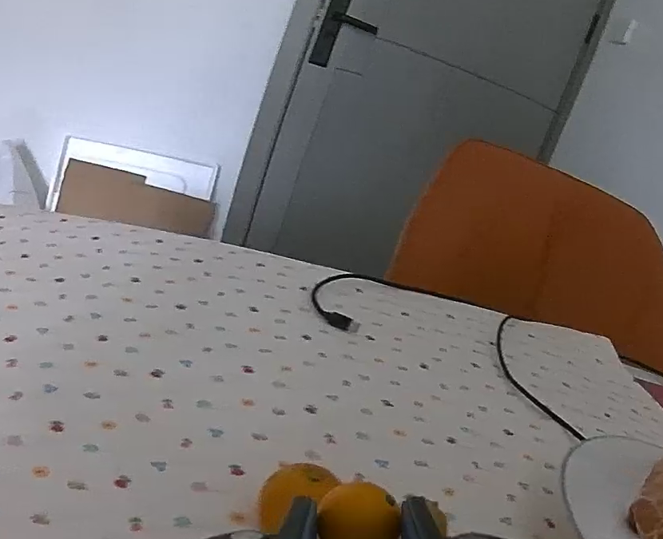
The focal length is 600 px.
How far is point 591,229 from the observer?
0.819 meters

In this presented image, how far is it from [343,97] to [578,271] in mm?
1030

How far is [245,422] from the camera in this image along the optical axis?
1.001 ft

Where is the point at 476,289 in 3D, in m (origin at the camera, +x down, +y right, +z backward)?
(0.023, 0.186, -0.751)

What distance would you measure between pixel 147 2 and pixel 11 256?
134.8 centimetres

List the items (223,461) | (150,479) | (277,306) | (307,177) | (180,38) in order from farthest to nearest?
1. (307,177)
2. (180,38)
3. (277,306)
4. (223,461)
5. (150,479)

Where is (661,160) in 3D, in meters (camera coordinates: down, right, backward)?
(-0.301, 0.801, -1.300)

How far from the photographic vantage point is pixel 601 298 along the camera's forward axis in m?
0.808

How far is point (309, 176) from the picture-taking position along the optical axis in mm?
1731

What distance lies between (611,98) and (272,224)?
3.498 ft

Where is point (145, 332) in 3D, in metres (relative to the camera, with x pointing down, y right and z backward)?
(0.037, -0.116, -0.357)

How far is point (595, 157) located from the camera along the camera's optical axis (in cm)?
156.9

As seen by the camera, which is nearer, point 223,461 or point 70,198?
point 223,461

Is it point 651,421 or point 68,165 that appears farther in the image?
point 68,165

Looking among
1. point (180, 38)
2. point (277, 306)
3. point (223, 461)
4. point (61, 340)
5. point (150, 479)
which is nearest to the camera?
point (150, 479)

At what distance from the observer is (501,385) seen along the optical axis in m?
0.444

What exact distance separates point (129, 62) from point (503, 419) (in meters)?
1.510

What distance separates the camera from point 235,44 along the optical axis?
5.165ft

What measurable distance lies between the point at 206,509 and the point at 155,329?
6.00 inches

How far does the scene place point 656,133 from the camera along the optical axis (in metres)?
1.336

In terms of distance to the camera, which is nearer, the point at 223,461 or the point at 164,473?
the point at 164,473

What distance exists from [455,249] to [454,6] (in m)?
1.159

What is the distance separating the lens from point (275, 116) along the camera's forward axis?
165.4 cm
